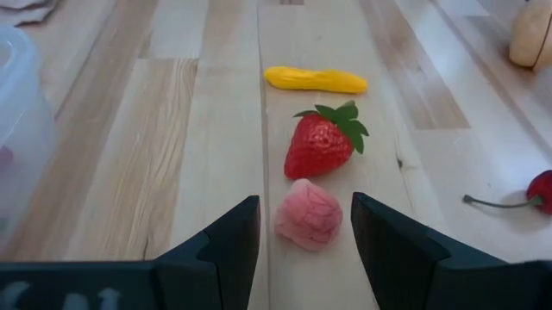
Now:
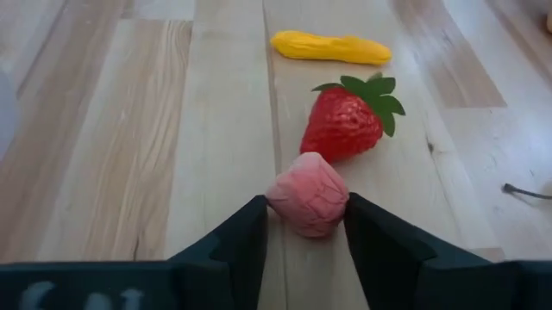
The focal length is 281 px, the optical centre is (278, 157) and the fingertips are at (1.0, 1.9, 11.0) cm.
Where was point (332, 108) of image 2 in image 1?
[308, 130]
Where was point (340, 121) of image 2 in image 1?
[314, 142]
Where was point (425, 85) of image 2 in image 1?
[398, 110]
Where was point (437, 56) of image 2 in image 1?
[411, 85]
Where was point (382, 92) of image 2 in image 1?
[350, 117]
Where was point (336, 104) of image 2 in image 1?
[311, 127]
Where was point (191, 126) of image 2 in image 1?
[195, 146]
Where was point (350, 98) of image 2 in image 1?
[323, 122]
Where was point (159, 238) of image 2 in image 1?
[165, 239]
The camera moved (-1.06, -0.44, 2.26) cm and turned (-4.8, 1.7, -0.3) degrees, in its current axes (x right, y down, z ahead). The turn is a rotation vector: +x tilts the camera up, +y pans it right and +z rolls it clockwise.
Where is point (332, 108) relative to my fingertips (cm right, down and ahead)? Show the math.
Same point in image 1: (308, 130)
Lens distortion: small
Without the rotation = (308, 130) rotated by (4.8, -1.7, 0.3) degrees = (300, 106)
Parallax in x = 300 - 332 = -32 px
Pixels from centre = 300 - 278 = 22 px
Depth = (focal length * move right - pixels from centre * move ahead) / parallax = (281 * (-1.06) - 22 * 2.26) / (-32) = (-297.86 - 49.72) / (-32) = -347.58 / (-32) = 10.9 cm
Right of the camera = (x - centre x) * depth / focal length = (332 - 278) * 10.9 / 281 = 2.1 cm
Down from the camera = (y - centre y) * depth / focal length = (108 - 157) * 10.9 / 281 = -1.9 cm
Offset = (right, down, depth) - fingertips = (2.1, -1.9, 10.9) - (1.0, 1.9, 11.0) = (1.1, -3.8, -0.1) cm
Is that point where the fingertips would close? no
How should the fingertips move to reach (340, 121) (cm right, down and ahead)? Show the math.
Same point in image 1: (314, 142)
Lens distortion: small
Without the rotation = (314, 142) rotated by (4.8, -1.7, 0.3) degrees = (306, 118)
Parallax in x = 306 - 340 = -34 px
Pixels from centre = 306 - 278 = 28 px
Depth = (focal length * move right - pixels from centre * move ahead) / parallax = (281 * (-1.06) - 28 * 2.26) / (-34) = (-297.86 - 63.28) / (-34) = -361.14 / (-34) = 10.6 cm
Right of the camera = (x - centre x) * depth / focal length = (340 - 278) * 10.6 / 281 = 2.3 cm
Down from the camera = (y - centre y) * depth / focal length = (121 - 157) * 10.6 / 281 = -1.4 cm
Offset = (right, down, depth) - fingertips = (2.3, -1.4, 10.6) - (1.0, 1.9, 11.0) = (1.3, -3.3, -0.4) cm
Is that point where the fingertips would close? no
